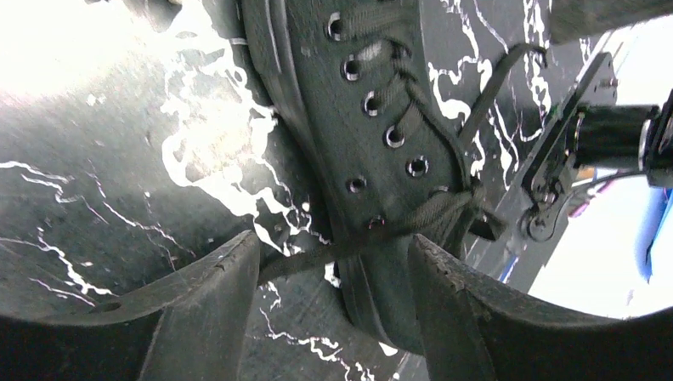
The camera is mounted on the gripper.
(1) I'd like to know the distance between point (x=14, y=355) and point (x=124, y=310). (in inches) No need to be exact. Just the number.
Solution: 1
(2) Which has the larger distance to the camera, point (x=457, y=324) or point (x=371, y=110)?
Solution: point (x=371, y=110)
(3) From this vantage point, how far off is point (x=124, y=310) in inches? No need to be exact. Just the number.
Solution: 3
